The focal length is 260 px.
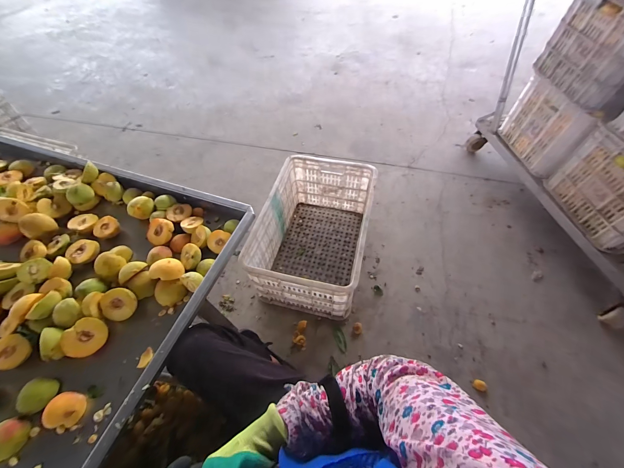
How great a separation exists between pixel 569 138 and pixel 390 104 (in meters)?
1.06

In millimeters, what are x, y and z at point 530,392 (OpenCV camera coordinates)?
(677, 491, 811)

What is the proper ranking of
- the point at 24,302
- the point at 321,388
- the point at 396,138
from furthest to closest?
the point at 396,138
the point at 24,302
the point at 321,388

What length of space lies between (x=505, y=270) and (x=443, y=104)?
1230mm

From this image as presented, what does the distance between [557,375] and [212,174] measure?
163.1 centimetres

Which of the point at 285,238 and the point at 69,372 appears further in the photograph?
the point at 285,238

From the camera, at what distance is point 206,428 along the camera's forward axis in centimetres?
56.8

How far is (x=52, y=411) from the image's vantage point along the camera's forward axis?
1.468 feet

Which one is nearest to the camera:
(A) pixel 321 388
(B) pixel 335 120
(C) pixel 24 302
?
(A) pixel 321 388

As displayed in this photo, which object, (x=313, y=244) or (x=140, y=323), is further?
(x=313, y=244)

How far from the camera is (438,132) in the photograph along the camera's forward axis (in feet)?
5.20

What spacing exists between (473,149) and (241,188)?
1.27 m

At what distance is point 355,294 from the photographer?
1.01m

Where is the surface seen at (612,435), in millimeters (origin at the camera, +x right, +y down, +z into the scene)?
(855, 575, 746)

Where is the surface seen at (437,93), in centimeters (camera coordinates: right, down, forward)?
(87.8, -98.1, 183.4)

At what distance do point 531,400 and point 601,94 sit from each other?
1.00 m

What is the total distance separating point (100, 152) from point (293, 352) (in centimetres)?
169.9

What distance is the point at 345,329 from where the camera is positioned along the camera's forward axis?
0.92m

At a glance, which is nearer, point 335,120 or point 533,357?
point 533,357

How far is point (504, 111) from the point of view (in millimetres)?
1265

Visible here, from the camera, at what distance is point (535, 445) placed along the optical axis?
0.74 metres

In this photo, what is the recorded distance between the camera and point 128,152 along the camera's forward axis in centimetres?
167.6

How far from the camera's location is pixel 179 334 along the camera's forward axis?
49.0 cm
